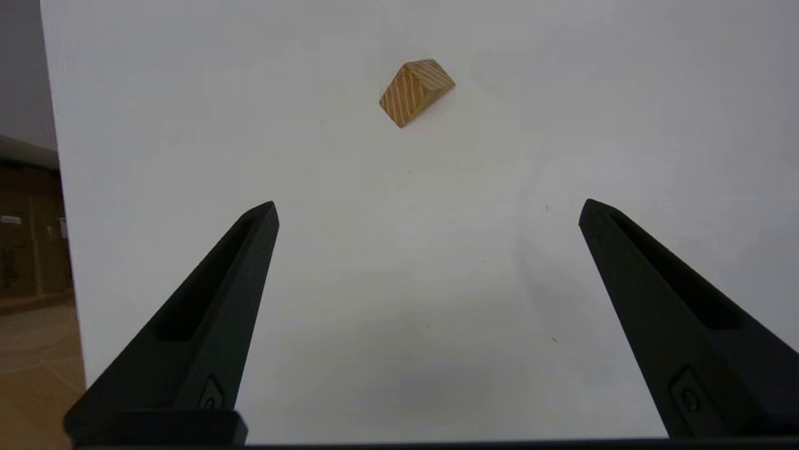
**Question:** What is the length of the triangular building block seen at (416, 90) at its widest or tallest, whichever is longer? Spell it out.
**Answer:** five centimetres

**Question:** How wide is the triangular building block seen at (416, 90), so I know how far to open the claw? Spell it out.
**Answer:** three centimetres

